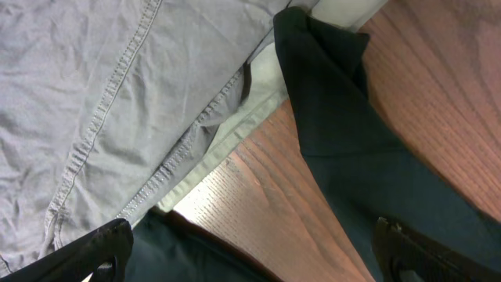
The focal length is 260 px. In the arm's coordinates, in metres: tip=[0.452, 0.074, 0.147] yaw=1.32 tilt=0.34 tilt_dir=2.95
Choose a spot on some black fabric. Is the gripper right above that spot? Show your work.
Black fabric: at (376, 182)
Going straight down, the gripper lands at: (255, 158)
Gap right in the picture ≈ 0.118 m
Gap up in the picture ≈ -0.022 m
Picture right, in the arm's axes = (cos(yaw), sin(yaw)) = (cos(1.32), sin(1.32)) = (0.248, 0.969)
Picture up, in the arm's axes = (-sin(yaw), cos(yaw)) = (-0.969, 0.248)
Move = gap right * picture right + gap up * picture up = 0.118 * (0.248, 0.969) + (-0.022) * (-0.969, 0.248) = (0.051, 0.109) m
New position = tip + move = (0.452, 0.074) + (0.051, 0.109) = (0.503, 0.183) m
Length of the move = sqrt(0.051^2 + 0.109^2) = 0.120 m
Lined up (within 0.02 m)? 0.120 >= 0.02, so no
